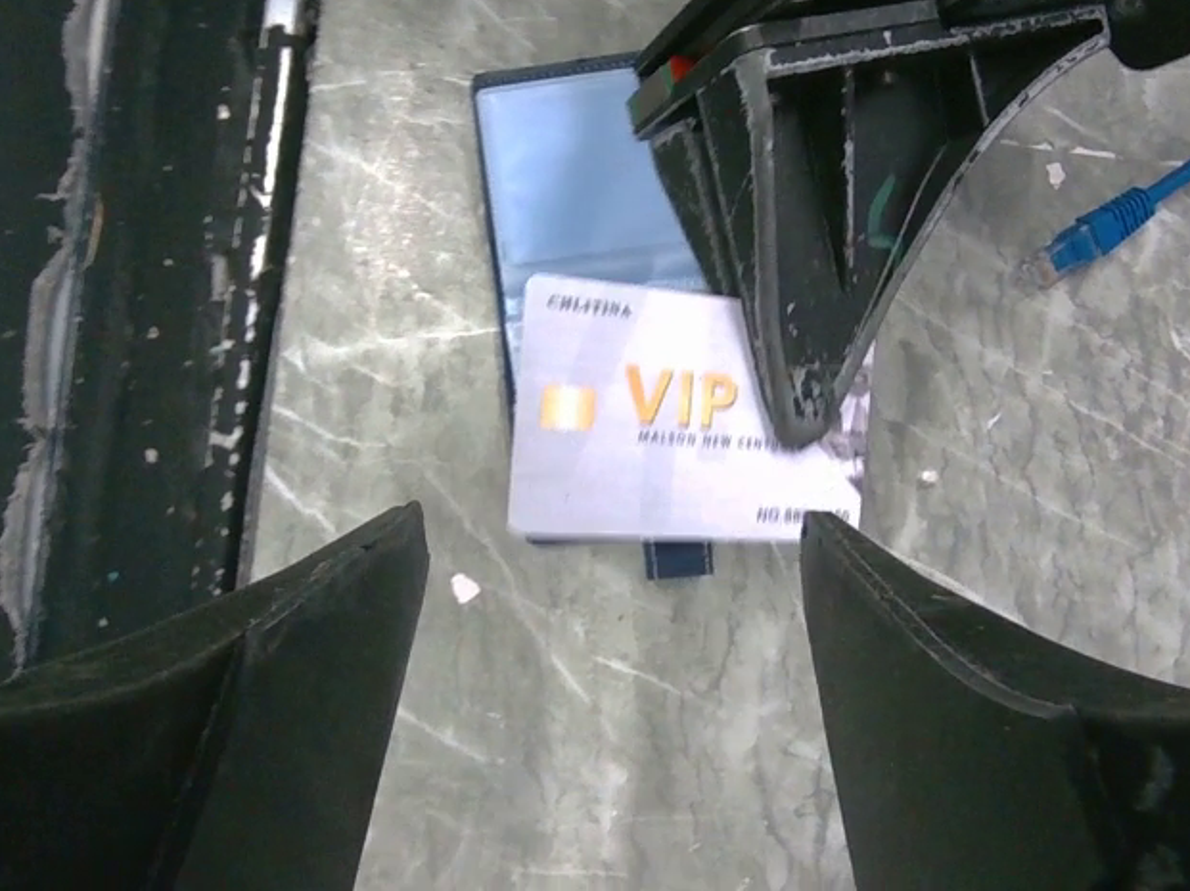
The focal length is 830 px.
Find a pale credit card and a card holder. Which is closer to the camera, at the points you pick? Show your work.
Pale credit card: pixel (650, 460), depth ≈ 18.1 cm
Card holder: pixel (575, 205), depth ≈ 26.4 cm
Comparison: 18.1 < 26.4
Answer: pale credit card
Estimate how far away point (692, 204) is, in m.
0.192
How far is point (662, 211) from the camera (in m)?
0.266
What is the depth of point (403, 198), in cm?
28.0
